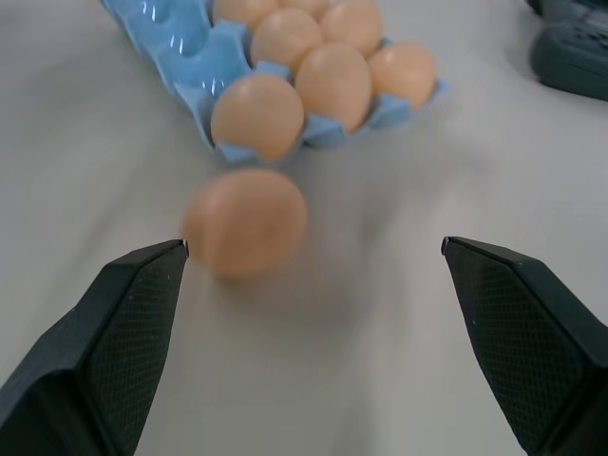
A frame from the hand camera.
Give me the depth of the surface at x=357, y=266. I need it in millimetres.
Looking through the camera, the surface at x=357, y=266 is about 157 millimetres away.
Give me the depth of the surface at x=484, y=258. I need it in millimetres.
Looking through the camera, the surface at x=484, y=258 is about 84 millimetres away.
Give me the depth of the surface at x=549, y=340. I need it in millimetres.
Looking through the camera, the surface at x=549, y=340 is about 63 millimetres away.
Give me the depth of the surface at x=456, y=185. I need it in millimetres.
Looking through the camera, the surface at x=456, y=185 is about 189 millimetres away.
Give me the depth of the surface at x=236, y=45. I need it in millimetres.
Looking through the camera, the surface at x=236, y=45 is about 189 millimetres away.
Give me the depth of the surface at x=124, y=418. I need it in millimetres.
Looking through the camera, the surface at x=124, y=418 is about 65 millimetres away.
